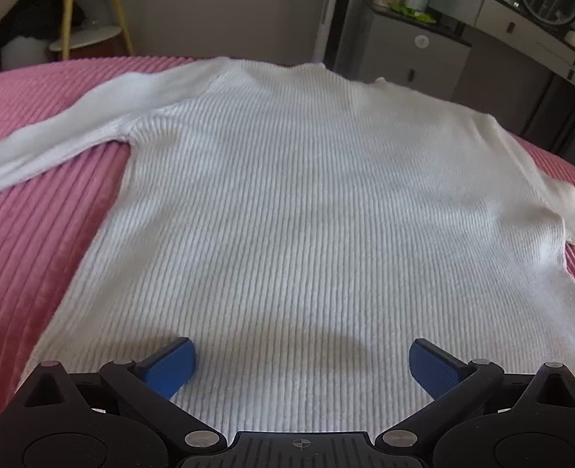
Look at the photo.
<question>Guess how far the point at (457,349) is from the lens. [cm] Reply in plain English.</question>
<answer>In camera coordinates, the point at (457,349) has a depth of 16.9 cm.</answer>
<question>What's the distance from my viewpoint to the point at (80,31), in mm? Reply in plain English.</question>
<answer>The camera sees the point at (80,31) at a depth of 1250 mm.</answer>
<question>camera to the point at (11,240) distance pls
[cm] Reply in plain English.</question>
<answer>Relative to the camera, the point at (11,240) sits at a depth of 17.5 cm.</answer>
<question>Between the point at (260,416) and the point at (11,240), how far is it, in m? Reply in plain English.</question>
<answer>The point at (11,240) and the point at (260,416) are 0.200 m apart.</answer>
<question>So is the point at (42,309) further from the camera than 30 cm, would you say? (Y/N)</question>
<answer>N</answer>
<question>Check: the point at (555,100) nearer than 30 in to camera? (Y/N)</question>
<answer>N</answer>
